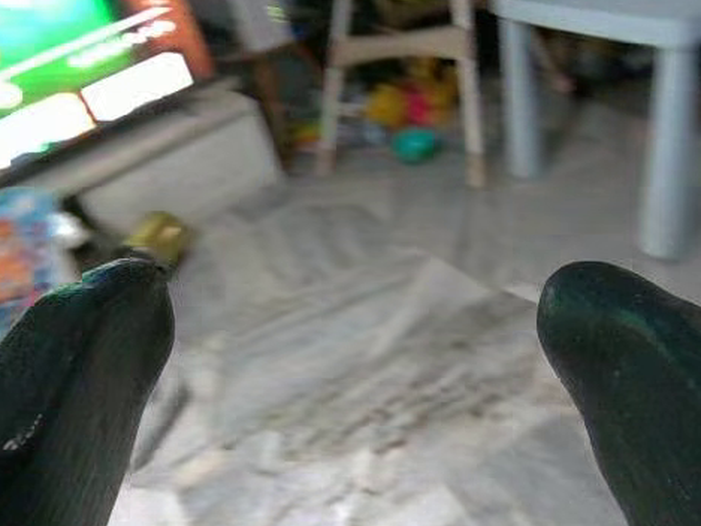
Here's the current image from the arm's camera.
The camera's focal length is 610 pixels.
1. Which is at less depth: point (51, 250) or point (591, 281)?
point (591, 281)
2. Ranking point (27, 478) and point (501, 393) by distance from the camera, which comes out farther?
point (501, 393)
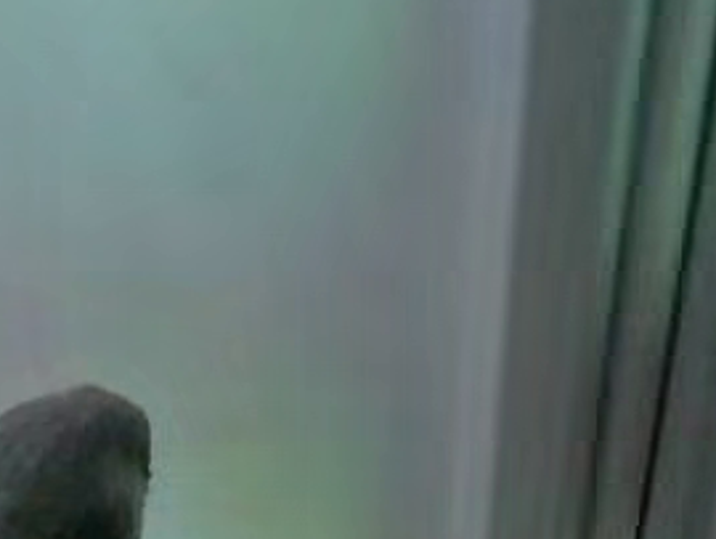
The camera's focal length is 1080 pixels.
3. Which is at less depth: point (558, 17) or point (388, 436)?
point (558, 17)
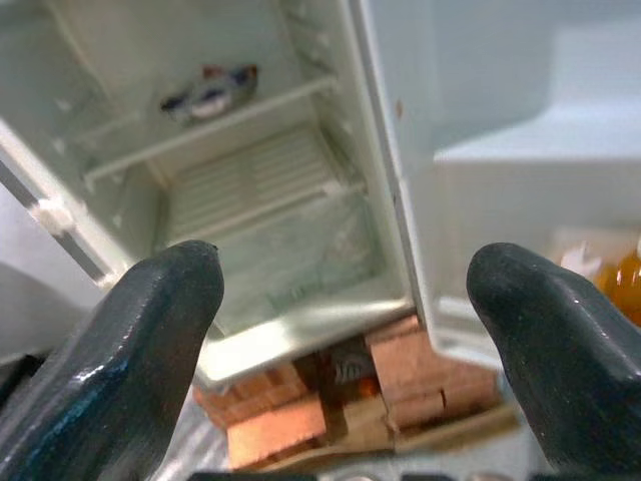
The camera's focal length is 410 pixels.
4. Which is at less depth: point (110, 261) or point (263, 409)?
point (110, 261)
